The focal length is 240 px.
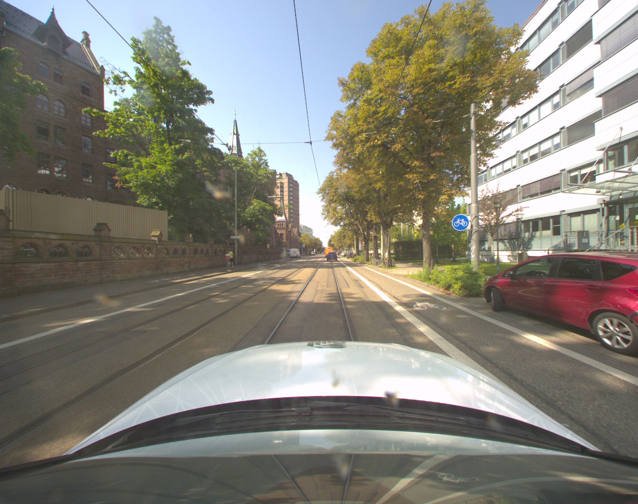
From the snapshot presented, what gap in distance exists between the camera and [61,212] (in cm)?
1290

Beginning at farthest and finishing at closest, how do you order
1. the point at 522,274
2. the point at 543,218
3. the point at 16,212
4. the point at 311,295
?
the point at 543,218 > the point at 16,212 > the point at 311,295 > the point at 522,274

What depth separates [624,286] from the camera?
3606mm

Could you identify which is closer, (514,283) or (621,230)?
(514,283)

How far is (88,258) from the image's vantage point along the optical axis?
10.7m

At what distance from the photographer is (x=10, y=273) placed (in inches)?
312

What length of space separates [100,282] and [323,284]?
10.3m

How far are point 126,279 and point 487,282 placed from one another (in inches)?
630

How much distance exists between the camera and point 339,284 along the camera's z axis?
1102cm

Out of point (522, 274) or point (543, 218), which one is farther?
point (543, 218)

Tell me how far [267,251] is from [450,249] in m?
29.1

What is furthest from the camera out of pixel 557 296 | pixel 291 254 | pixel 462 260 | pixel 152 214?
pixel 291 254

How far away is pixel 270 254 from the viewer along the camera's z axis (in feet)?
142

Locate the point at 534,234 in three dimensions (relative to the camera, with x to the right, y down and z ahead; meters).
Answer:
(17.99, -1.37, 20.33)

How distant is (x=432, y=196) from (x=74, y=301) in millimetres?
15108

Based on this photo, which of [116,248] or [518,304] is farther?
[116,248]

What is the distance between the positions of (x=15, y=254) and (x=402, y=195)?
17.6 m

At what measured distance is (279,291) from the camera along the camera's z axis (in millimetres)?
9019

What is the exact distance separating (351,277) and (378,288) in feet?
12.7

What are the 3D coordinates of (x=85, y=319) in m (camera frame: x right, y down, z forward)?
(-5.73, 1.63, 5.75)

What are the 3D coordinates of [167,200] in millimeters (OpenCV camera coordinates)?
(-12515, -3989, 19139)

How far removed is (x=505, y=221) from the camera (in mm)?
20130

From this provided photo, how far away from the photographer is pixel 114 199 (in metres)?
32.6
